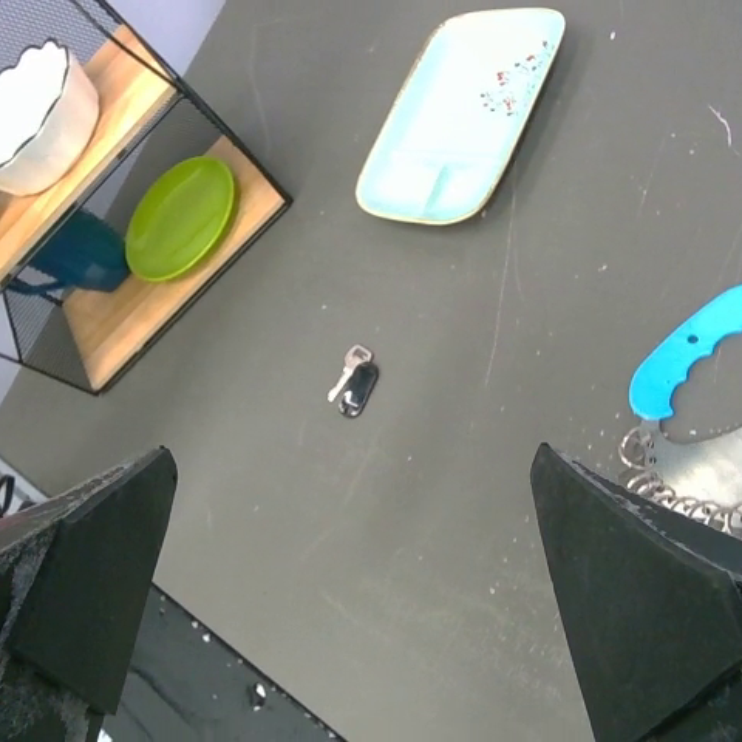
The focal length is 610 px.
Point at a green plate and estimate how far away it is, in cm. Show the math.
Pixel: (180, 220)
Edge pixels: (131, 268), (230, 170)
Apparent size = √((230 − 131)² + (268 − 170)²) = 139 px
True size ≈ 15.0 cm
Depth = focal length × true size ÷ apparent size = 610 × 15.0 ÷ 139 = 65.8 cm
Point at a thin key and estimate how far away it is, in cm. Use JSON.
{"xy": [359, 354], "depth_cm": 51.1}
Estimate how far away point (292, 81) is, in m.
0.69
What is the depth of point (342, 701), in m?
0.42
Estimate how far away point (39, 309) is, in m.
0.70
